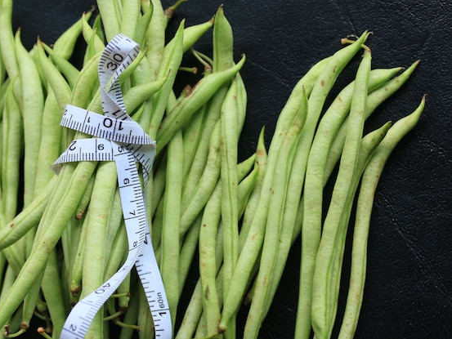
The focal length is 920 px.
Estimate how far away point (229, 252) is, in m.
0.34
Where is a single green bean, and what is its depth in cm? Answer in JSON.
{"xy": [275, 221], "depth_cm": 33.5}
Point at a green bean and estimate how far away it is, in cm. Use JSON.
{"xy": [263, 217], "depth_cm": 33.8}
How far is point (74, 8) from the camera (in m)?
0.40
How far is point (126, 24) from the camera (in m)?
0.34
